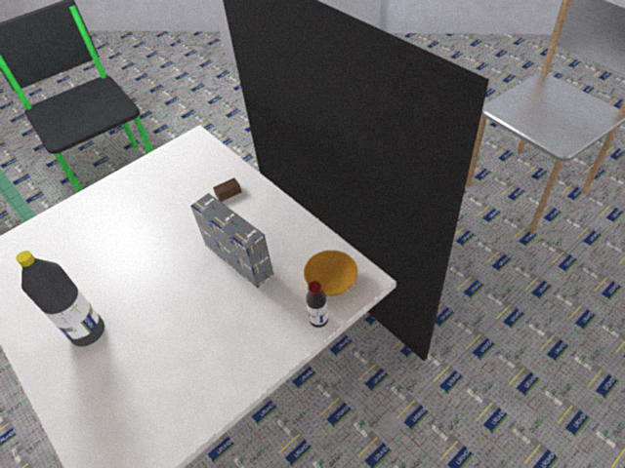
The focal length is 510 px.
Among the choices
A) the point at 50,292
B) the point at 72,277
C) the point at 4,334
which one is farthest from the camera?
the point at 72,277

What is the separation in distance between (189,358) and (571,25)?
6.440 ft

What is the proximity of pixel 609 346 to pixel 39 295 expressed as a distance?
192.6cm

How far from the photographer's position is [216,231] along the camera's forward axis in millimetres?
1262

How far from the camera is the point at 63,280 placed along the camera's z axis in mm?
1095

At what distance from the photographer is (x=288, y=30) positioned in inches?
54.80

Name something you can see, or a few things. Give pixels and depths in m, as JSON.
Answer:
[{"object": "box", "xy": [233, 240], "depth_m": 1.205}, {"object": "bottle", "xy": [316, 305], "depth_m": 1.146}, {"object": "block", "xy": [227, 189], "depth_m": 1.507}, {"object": "bowl", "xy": [331, 271], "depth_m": 1.322}]

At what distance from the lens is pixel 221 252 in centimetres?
134.2

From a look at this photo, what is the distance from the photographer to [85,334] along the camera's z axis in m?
1.210

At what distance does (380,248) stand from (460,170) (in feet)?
1.847

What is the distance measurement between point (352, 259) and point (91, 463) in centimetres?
73.9

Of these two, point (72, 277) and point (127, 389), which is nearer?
point (127, 389)

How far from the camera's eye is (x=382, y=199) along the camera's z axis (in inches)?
59.40

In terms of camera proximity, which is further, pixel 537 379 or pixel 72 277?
pixel 537 379

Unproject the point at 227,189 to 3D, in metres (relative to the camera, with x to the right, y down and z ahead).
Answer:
(-0.255, -0.133, 1.507)

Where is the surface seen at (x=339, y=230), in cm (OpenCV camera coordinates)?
(9.9, -1.3, 185.7)

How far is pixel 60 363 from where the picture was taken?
1216 millimetres

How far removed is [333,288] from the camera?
1289 millimetres
